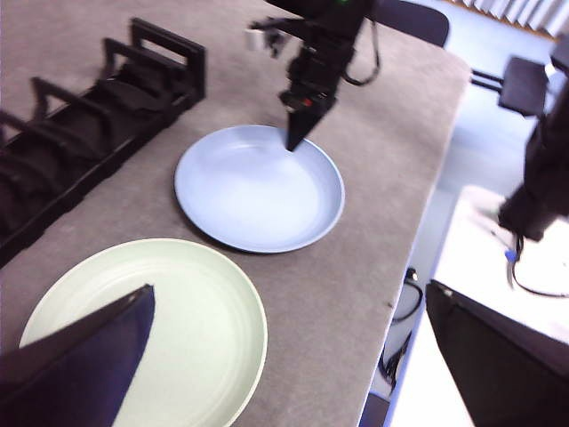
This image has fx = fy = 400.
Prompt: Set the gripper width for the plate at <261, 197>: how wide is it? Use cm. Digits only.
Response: 20.3

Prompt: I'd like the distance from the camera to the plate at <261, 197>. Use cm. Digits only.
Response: 49.1

